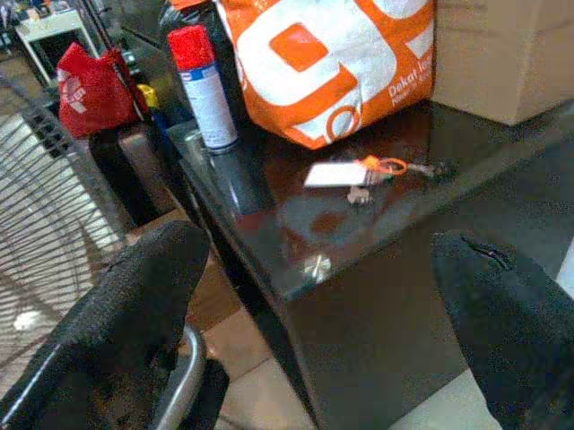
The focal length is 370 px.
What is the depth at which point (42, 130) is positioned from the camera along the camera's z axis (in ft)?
1.234

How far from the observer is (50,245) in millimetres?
421

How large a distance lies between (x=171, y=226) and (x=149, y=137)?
1064mm

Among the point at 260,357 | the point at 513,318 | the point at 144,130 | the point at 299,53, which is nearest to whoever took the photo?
the point at 513,318

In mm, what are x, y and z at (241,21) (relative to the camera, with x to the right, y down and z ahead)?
(-68, -267, 504)

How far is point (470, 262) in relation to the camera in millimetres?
81

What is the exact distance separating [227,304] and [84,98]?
2.342ft

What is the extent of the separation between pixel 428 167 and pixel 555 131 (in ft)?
0.632

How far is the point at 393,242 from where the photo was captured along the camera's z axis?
0.423m

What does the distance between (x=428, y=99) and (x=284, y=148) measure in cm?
27.7

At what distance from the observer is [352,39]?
1.675ft

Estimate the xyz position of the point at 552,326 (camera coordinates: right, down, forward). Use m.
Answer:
(0.044, 0.019, 0.061)

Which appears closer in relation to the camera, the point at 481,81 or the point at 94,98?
the point at 481,81

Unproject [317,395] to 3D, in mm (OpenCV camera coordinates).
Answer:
(40, 263, 527)

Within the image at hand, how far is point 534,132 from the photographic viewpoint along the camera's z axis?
1.700 feet

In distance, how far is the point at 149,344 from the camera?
70 millimetres

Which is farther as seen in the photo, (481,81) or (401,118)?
(401,118)

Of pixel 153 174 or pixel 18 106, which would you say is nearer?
pixel 18 106

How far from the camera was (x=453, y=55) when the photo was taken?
571 millimetres

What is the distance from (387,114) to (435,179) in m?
0.176

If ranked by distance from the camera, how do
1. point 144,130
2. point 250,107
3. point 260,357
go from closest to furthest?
point 250,107, point 260,357, point 144,130

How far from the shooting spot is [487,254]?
0.079 metres

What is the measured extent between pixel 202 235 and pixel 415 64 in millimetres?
576
